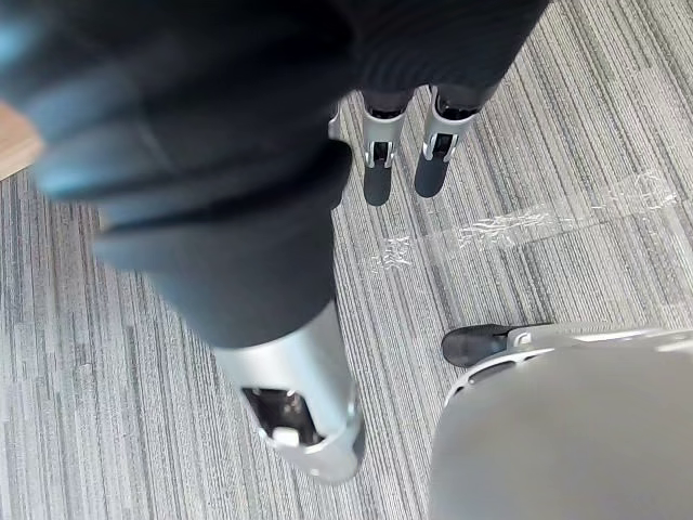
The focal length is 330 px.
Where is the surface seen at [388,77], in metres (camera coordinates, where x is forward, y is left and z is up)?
(0.064, -0.010, 0.037)

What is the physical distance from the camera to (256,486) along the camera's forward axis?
621 mm

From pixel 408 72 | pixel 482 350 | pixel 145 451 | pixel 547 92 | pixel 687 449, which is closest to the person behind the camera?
pixel 408 72

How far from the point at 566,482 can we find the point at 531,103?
60.9 cm

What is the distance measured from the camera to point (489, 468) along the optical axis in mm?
157

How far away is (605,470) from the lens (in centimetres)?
12.0

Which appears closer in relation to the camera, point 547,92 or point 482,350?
point 482,350

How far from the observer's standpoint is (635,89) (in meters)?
0.511

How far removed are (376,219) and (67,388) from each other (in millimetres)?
832

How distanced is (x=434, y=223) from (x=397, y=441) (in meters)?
0.375

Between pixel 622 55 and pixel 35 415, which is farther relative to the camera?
pixel 35 415

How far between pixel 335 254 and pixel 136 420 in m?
0.570

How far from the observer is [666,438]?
0.395ft

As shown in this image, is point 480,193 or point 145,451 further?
point 145,451

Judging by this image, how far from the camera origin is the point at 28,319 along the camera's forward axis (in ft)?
2.810

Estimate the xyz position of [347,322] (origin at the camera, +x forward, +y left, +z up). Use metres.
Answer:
(0.600, -0.017, -0.093)

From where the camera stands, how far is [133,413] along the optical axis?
0.723 meters

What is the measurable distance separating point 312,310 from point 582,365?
0.206 m

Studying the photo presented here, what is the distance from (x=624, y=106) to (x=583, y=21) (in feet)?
0.556

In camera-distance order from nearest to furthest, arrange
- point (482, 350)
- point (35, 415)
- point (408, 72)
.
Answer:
point (408, 72) < point (482, 350) < point (35, 415)

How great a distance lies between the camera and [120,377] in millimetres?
745

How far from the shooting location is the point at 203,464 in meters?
0.660

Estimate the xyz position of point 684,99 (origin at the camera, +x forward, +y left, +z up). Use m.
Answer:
(0.489, -0.532, 0.264)
